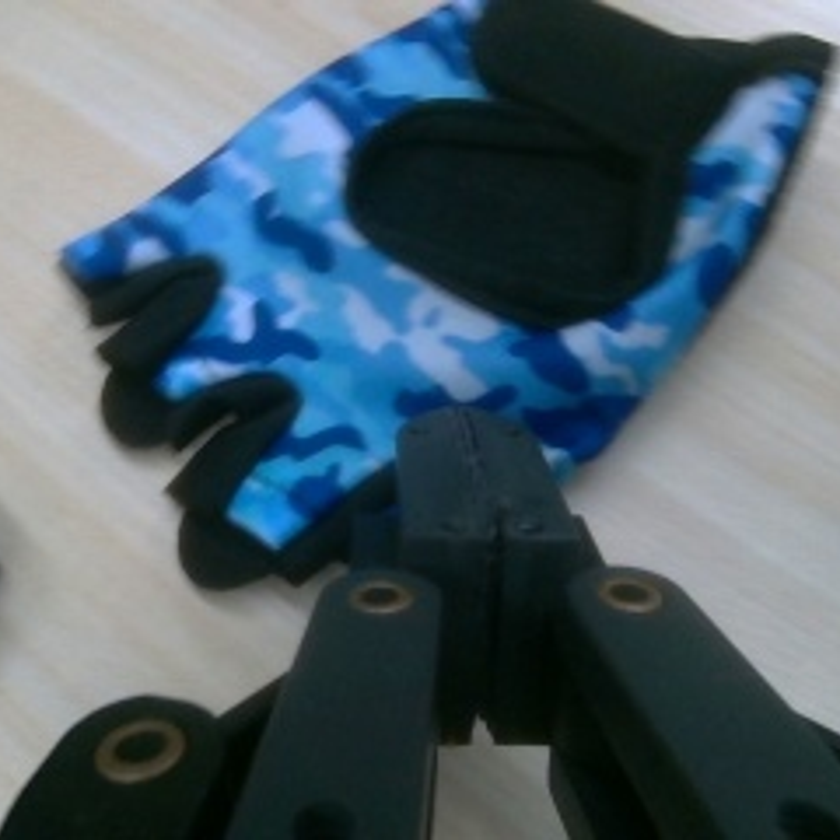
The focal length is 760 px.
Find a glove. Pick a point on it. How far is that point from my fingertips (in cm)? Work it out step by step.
Where the fingertips would meet: at (447, 464), depth ~ 11.2 cm
Glove: at (463, 236), depth ~ 11.4 cm
Forward = object depth - fingertip depth = 11.4 - 11.2 = 0.2 cm
Right of the fingertips ~ 0.3 cm
Down from the fingertips ~ -3.4 cm
Straight-line distance = sqrt(forward**2 + right**2 + down**2) = sqrt(0.2**2 + 0.3**2 + (-3.4)**2) = 3.4 cm
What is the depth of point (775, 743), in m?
0.052
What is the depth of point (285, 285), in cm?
12.9
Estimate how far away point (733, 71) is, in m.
0.133
